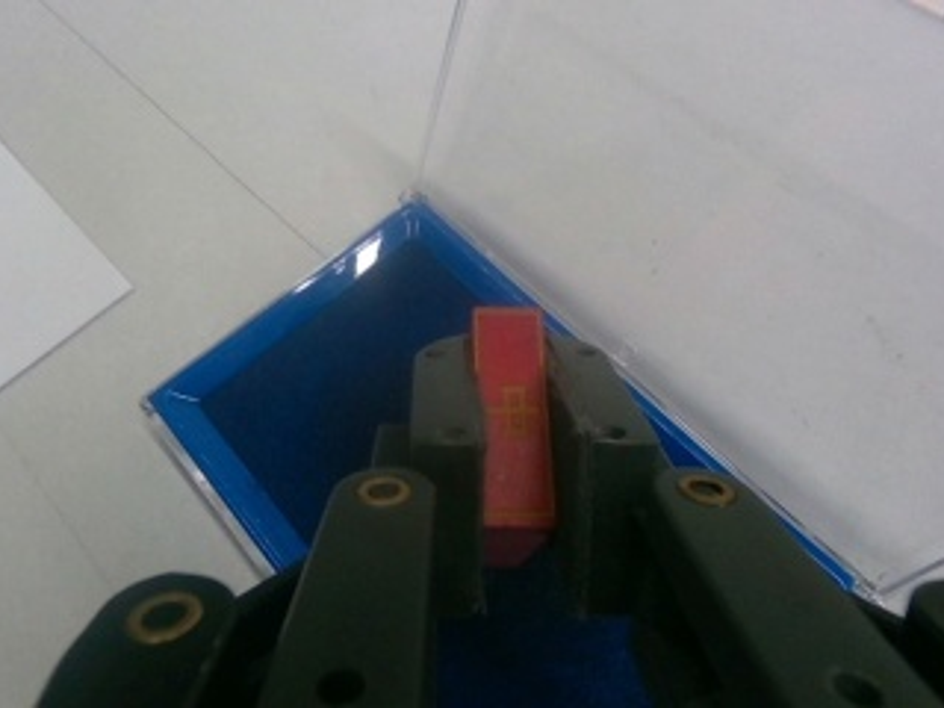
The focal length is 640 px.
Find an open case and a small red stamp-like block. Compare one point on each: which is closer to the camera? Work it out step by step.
Open case: at (266, 405), depth ≈ 14.5 cm
Small red stamp-like block: at (511, 423), depth ≈ 9.3 cm
Depths: 9.3 < 14.5
Closer: small red stamp-like block
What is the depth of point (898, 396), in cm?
15.6
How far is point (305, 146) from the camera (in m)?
0.199
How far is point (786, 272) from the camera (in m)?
0.172
